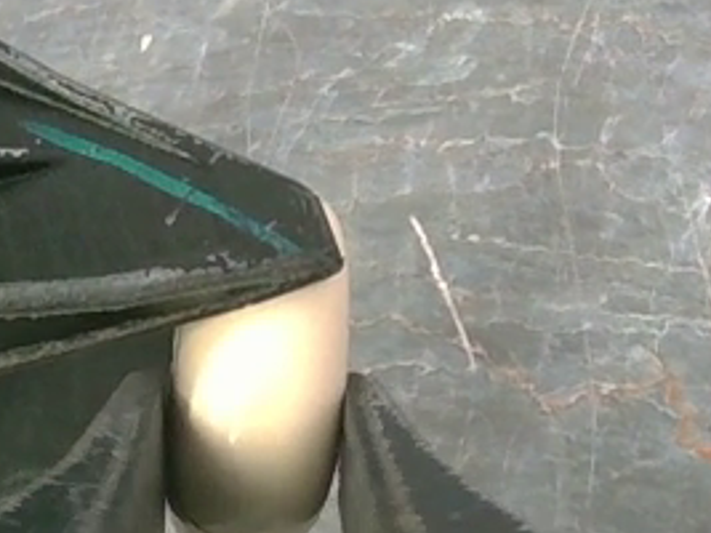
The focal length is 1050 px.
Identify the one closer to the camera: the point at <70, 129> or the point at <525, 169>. The point at <70, 129> is closer to the camera.
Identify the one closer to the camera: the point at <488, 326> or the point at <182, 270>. The point at <182, 270> is closer to the camera.
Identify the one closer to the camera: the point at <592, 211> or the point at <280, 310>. The point at <280, 310> is closer to the camera.
